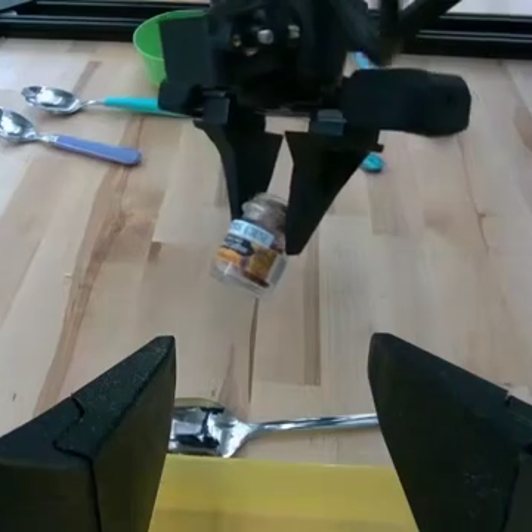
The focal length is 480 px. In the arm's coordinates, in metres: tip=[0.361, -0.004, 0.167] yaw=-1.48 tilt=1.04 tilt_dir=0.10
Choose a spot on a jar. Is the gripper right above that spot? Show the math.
Jar: pixel (250, 253)
Spot straight below the gripper: (253, 529)
Offset right in the image ≈ -0.001 m
Offset up in the image ≈ 0.126 m
Image right, in the arm's axes = (cos(yaw), sin(yaw)) = (cos(-1.48), sin(-1.48)) = (0.091, -0.996)
Image up, in the arm's axes = (-sin(yaw), cos(yaw)) = (0.996, 0.091)
Move = offset right × image right + offset up × image up = -0.001 × (0.091, -0.996) + 0.126 × (0.996, 0.091) = (0.125, 0.012) m
Target = tip + move = (0.361, -0.004) + (0.125, 0.012) = (0.486, 0.008) m
Length of the move = √(0.125² + 0.012²) = 0.126 m
Lined up (within 0.02 m)? 0.126 ≥ 0.02, so no
